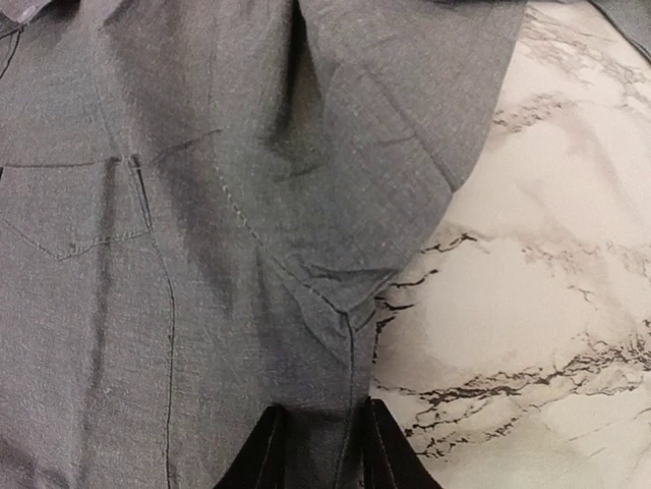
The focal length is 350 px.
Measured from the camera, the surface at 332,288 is 10 cm away.
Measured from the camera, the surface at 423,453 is 9 cm away.
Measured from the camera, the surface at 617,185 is 11 cm away.
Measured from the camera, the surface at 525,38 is 12 cm away.
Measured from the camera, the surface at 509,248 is 10 cm away.
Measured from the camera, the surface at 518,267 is 10 cm away.
